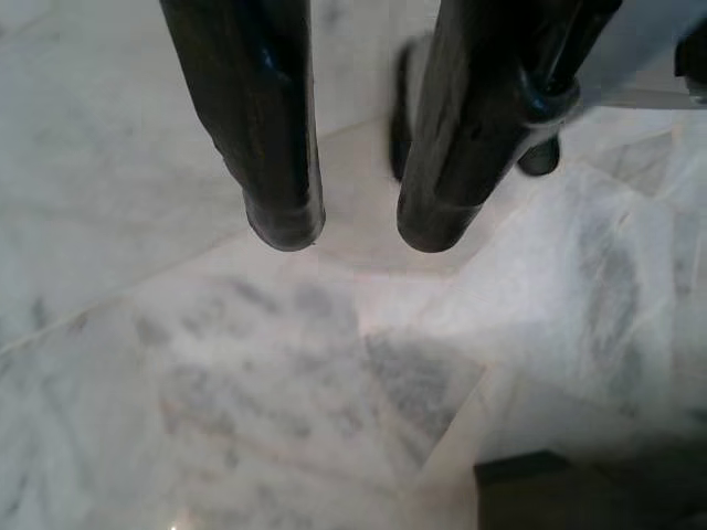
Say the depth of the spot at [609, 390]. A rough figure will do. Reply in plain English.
Its depth is about 662 mm.
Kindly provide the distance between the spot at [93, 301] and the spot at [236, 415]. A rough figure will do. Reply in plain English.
approx 264 mm
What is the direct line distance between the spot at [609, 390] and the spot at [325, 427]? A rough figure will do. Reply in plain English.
Just about 438 mm.
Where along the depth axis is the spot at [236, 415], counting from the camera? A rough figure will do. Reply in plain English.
641 mm, roughly.
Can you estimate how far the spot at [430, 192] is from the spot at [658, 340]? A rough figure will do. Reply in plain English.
approx 741 mm
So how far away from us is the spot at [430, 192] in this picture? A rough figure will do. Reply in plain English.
Around 80 mm.
